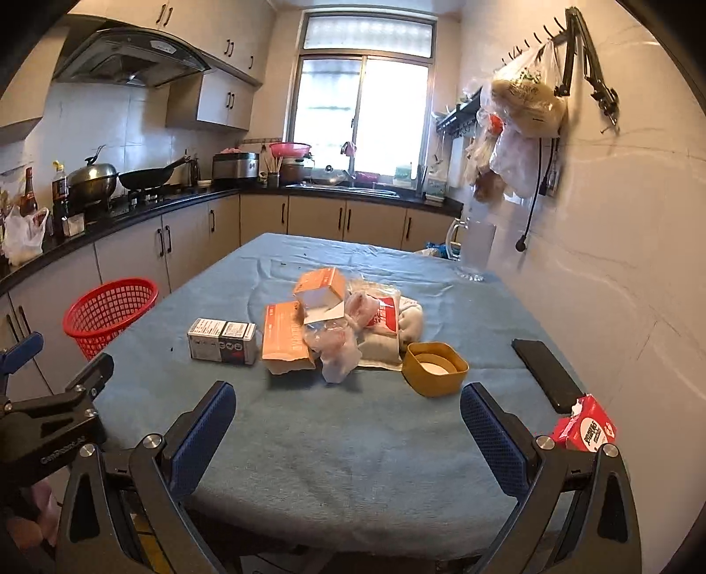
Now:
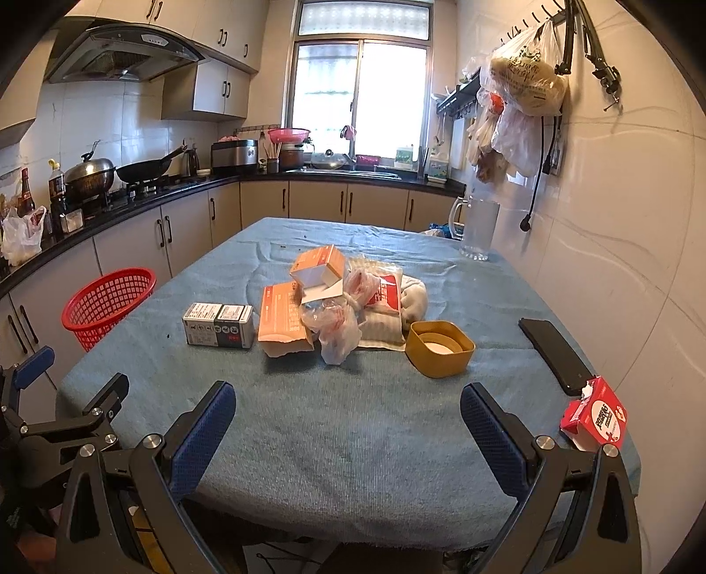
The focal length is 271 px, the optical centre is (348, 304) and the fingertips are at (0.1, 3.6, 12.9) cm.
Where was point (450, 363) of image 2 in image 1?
[445, 383]
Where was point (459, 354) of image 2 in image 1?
[453, 375]
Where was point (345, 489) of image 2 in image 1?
[344, 500]
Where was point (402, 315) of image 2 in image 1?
[400, 336]
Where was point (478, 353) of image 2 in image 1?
[471, 373]
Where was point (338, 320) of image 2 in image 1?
[339, 341]
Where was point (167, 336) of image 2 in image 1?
[170, 350]
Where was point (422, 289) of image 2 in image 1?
[419, 312]
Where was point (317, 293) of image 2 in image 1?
[320, 314]
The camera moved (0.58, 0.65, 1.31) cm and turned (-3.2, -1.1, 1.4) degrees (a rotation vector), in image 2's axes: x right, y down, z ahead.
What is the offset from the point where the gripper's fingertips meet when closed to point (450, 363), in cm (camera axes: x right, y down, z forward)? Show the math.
Match in image 1: (445, 383)
Lens distortion: small
With the camera's turn undone = (445, 383) rotated by (3.2, 1.1, -1.4) degrees = (451, 365)
Disparity in y = 365 - 363 = 2 px, too small to triangulate
Depth by eye: about 25.8 cm
Right of the camera: about 10.5 cm
Down from the camera: about 6.0 cm
From the fingertips = (right, down, depth) - fingertips = (10.5, 6.0, 25.8) - (0.1, 3.6, 12.9) = (10.4, 2.4, 12.9) cm
If I closed now, would that point be between the fingertips? no
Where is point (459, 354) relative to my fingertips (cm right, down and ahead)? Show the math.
Match in image 1: (453, 375)
Lens distortion: small
With the camera's turn undone = (453, 375) rotated by (3.2, 1.1, -1.4) degrees = (459, 357)
Disparity in y = 357 - 354 = 3 px, too small to triangulate
Depth by eye: about 25.7 cm
Right of the camera: about 11.4 cm
Down from the camera: about 5.1 cm
From the fingertips = (right, down, depth) - fingertips = (11.4, 5.1, 25.7) - (0.1, 3.6, 12.9) = (11.3, 1.5, 12.8) cm
If I closed now, would that point be between the fingertips? no
